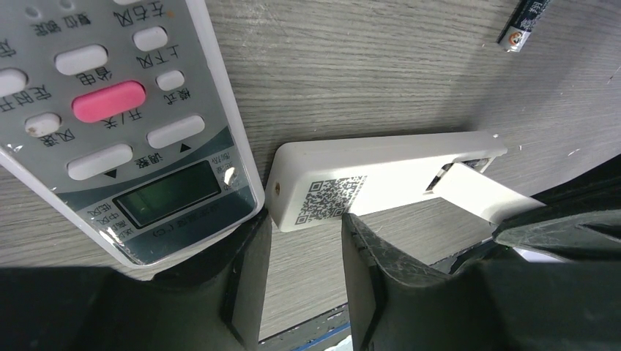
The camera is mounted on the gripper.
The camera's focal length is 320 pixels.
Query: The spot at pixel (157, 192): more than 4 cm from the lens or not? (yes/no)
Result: Yes.
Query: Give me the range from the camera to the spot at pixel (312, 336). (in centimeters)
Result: In camera coordinates, the spot at pixel (312, 336) has a depth of 32.4 cm.
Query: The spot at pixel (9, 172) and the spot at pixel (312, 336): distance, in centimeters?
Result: The spot at pixel (9, 172) and the spot at pixel (312, 336) are 30.3 cm apart.
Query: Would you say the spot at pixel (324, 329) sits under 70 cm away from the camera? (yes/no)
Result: Yes.
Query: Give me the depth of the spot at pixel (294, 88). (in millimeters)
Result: The camera sees the spot at pixel (294, 88) at a depth of 112 mm.
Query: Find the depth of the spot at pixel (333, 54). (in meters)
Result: Seen from the camera, the spot at pixel (333, 54) lies at a depth of 0.110 m.
